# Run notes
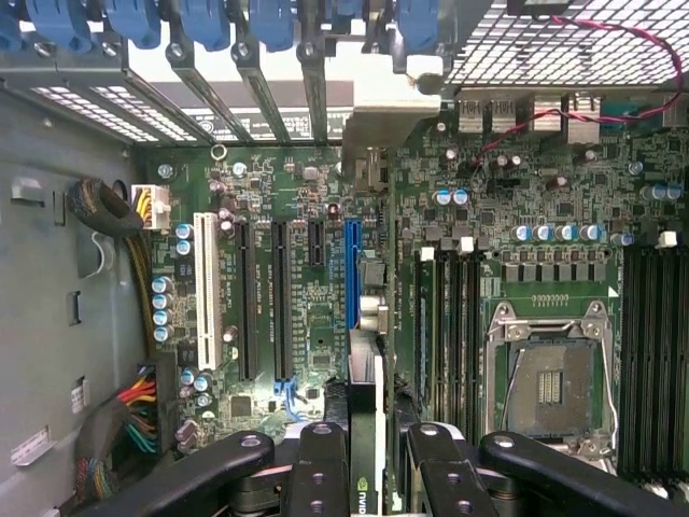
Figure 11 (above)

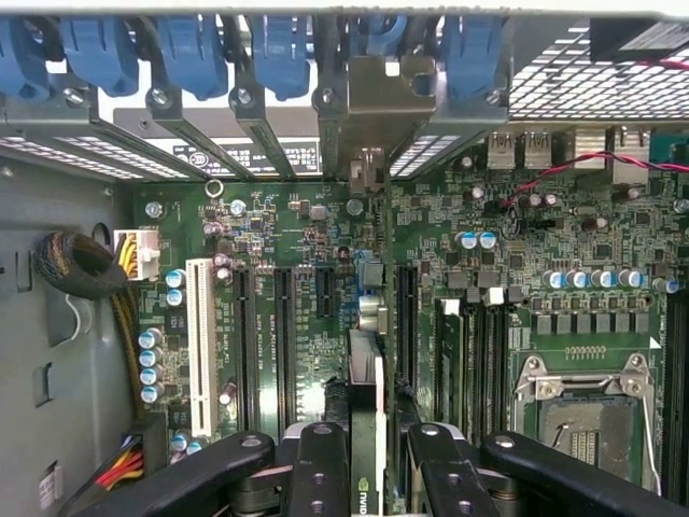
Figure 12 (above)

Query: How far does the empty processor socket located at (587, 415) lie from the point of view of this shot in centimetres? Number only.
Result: 22.2
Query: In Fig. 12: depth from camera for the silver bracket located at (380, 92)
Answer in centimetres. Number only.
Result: 10.4
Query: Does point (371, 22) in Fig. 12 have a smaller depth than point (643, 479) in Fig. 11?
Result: yes
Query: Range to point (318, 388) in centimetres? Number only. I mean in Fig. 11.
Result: 24.8
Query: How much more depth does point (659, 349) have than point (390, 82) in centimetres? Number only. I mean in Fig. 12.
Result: 11.9
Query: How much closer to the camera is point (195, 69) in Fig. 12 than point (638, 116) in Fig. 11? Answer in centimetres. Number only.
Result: 13.6
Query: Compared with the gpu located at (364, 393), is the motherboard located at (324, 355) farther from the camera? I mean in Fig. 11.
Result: yes
